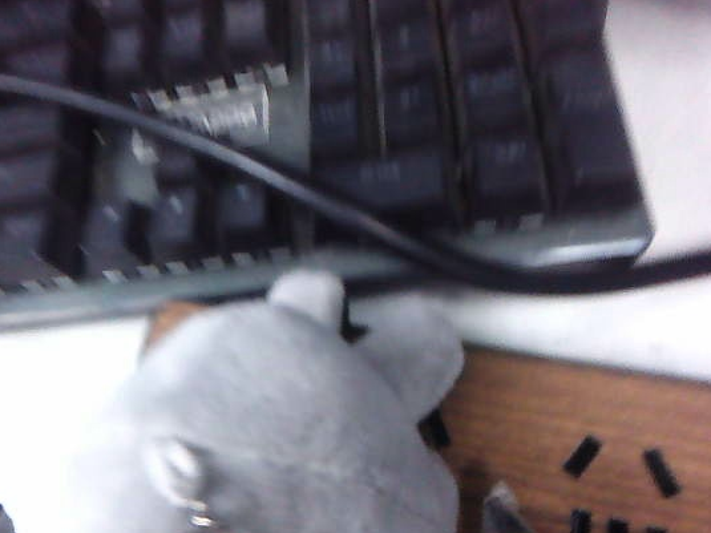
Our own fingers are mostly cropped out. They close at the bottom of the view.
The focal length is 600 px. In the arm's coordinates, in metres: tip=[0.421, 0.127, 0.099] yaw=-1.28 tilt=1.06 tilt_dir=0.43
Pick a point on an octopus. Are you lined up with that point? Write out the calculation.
Octopus: at (282, 488)
Where the gripper would land, going straight down: (244, 507)
Offset right in the image ~ 0.011 m
Offset up in the image ~ 0.000 m
Image right, in the arm's axes = (cos(yaw), sin(yaw)) = (cos(-1.28), sin(-1.28)) = (0.287, -0.958)
Image up, in the arm's axes = (-sin(yaw), cos(yaw)) = (0.958, 0.287)
Move = offset right * image right + offset up * image up = 0.011 * (0.287, -0.958) + 0.000 * (0.958, 0.287) = (0.003, -0.011) m
New position = tip + move = (0.421, 0.127) + (0.003, -0.011) = (0.424, 0.116) m
Distance to move = sqrt(0.003**2 + (-0.011)**2) = 0.011 m
Lined up (within 0.02 m)? 0.011 < 0.02, so yes
